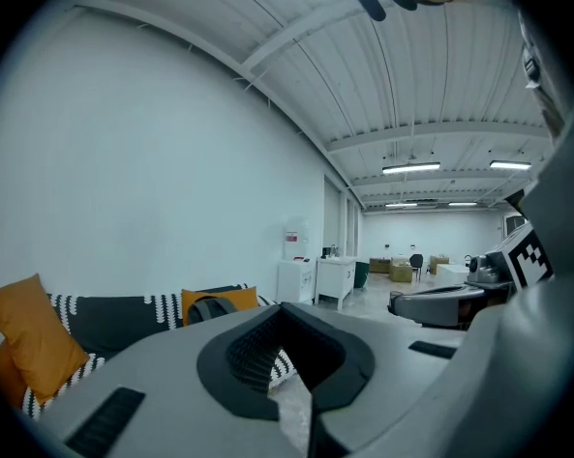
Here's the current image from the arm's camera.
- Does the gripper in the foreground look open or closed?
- The gripper looks open, with a gap in the middle.
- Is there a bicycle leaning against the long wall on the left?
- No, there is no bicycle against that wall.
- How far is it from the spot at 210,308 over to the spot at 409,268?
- About 15.7ft
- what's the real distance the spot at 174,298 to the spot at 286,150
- About 6.4ft
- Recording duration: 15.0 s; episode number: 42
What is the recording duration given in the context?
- 15.0 s
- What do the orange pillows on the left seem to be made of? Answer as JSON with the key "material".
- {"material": "fabric"}
